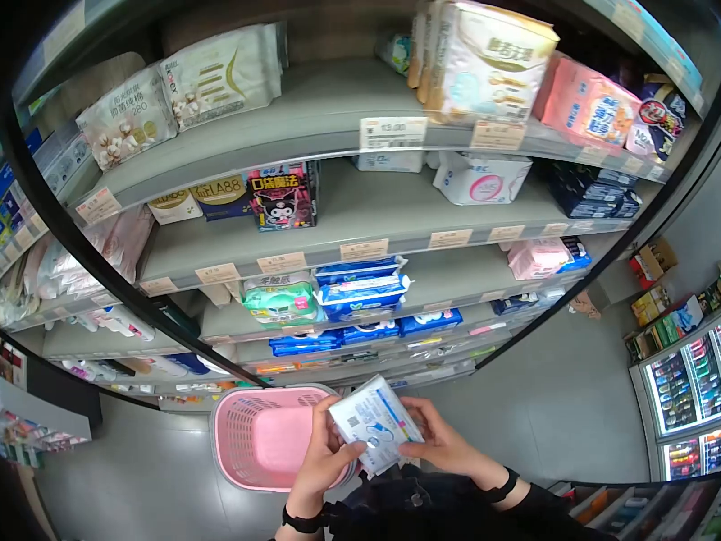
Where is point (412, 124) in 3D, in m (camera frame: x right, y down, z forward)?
(0.039, -0.116, 0.195)

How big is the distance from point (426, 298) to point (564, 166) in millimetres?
341

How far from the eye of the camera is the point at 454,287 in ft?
1.649

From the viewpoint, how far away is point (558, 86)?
190 millimetres

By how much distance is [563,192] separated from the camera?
1.160ft

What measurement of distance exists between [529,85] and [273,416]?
102.3 cm

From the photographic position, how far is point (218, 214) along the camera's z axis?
0.343 m

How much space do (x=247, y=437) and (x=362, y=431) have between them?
0.696 metres

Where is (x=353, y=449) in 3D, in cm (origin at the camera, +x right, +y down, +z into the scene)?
(-1.4, 21.7, 28.8)

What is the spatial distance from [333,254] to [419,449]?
0.258 meters

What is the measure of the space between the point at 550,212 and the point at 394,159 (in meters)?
0.260

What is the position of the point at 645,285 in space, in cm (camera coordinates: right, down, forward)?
(239.2, 8.8, 139.3)

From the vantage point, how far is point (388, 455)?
28.6 cm

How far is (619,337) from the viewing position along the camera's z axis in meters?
1.299

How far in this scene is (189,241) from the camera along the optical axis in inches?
13.41

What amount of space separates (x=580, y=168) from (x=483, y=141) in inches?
9.94

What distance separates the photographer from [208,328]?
0.471 m

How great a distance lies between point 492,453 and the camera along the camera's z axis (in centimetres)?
129.7
